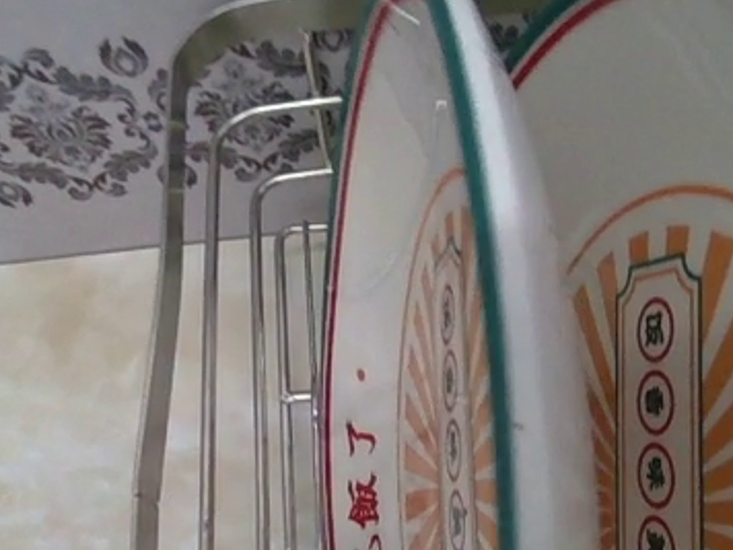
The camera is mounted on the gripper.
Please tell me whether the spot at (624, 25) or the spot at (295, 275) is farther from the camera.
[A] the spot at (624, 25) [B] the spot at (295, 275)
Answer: B
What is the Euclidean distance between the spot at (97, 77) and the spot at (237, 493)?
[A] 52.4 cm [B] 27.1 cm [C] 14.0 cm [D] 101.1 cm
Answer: C
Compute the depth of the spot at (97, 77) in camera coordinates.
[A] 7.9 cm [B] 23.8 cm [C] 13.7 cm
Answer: B
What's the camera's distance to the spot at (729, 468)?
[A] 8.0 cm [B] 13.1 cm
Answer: B
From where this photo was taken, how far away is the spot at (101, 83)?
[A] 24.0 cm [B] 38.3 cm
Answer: A
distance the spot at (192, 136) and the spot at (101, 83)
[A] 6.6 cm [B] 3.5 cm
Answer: B
